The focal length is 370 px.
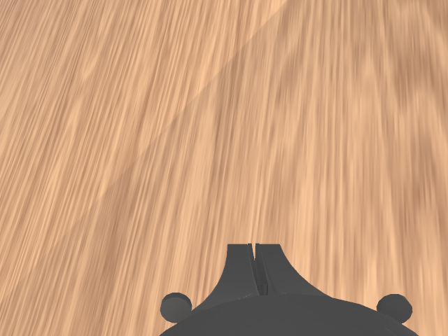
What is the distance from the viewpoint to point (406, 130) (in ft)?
0.575

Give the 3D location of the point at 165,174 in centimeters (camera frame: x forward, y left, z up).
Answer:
(21.7, 3.5, -0.4)

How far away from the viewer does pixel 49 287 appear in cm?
21.6

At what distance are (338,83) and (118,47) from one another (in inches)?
6.79

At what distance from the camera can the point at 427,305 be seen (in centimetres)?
14.6

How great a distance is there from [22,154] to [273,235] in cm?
20.7

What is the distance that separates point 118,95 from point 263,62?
0.107 metres

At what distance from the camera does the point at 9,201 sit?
25.9 centimetres

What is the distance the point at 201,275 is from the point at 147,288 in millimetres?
31

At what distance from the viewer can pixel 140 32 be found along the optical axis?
277 millimetres

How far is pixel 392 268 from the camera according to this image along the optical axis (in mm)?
155

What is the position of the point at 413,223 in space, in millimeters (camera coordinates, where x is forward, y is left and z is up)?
(159, -80, -24)

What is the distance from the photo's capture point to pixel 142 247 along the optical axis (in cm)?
20.3

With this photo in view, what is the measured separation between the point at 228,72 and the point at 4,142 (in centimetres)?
19.4

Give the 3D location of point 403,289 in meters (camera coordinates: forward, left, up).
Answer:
(0.151, -0.072, -0.049)

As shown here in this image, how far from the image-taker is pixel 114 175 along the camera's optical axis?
0.758 feet

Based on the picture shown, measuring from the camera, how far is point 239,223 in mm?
188

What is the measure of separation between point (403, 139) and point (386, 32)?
0.064 metres
